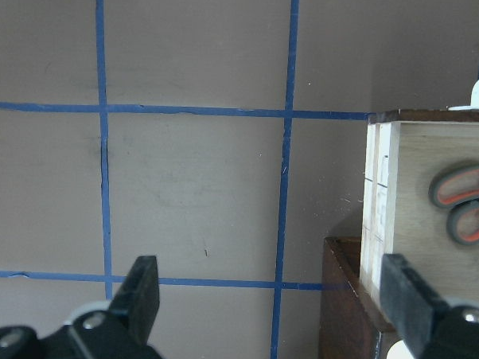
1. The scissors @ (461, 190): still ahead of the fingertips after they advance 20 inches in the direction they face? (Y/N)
N
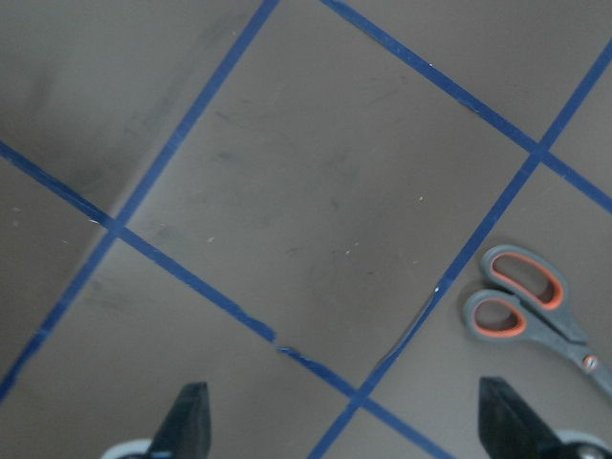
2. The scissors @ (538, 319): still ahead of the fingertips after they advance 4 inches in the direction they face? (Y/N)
Y
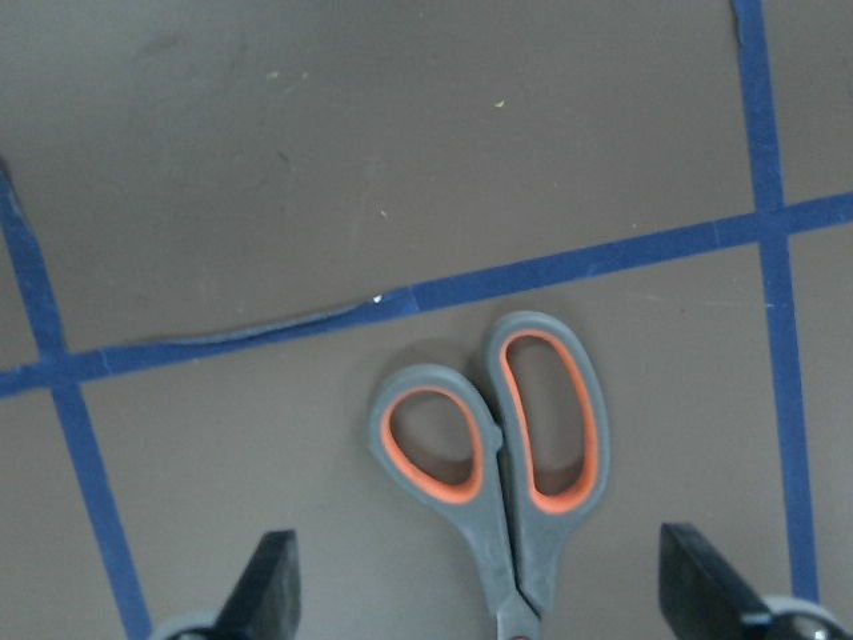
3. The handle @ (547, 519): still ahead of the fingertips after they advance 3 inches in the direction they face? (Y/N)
N
